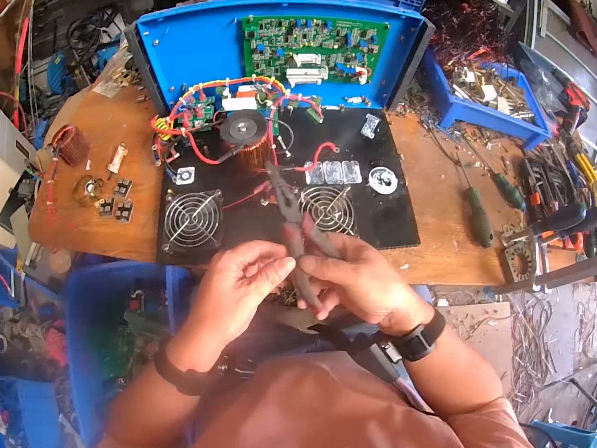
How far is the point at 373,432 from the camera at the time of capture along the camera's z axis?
0.21m

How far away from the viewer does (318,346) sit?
50.1cm

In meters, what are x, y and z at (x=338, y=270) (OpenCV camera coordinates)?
(0.036, 0.042, 0.252)

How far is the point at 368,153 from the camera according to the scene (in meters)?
0.44

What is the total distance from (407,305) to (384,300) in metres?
0.03

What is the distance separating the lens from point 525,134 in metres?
0.48

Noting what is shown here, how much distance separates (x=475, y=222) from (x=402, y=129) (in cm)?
22.5

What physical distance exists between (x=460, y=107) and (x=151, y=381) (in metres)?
0.67

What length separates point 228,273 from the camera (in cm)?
24.3

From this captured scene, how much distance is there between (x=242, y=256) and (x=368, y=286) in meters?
0.12

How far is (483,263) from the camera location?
41.9cm

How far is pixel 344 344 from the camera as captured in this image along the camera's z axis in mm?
509

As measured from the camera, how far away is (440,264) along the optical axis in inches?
16.42

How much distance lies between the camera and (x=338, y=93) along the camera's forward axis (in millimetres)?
453

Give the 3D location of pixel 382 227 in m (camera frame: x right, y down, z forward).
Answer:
(0.124, 0.005, 0.407)

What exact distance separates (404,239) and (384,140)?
0.577 ft

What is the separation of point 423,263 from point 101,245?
50.5cm

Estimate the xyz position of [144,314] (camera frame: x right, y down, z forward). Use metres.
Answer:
(-0.547, 0.316, 0.857)
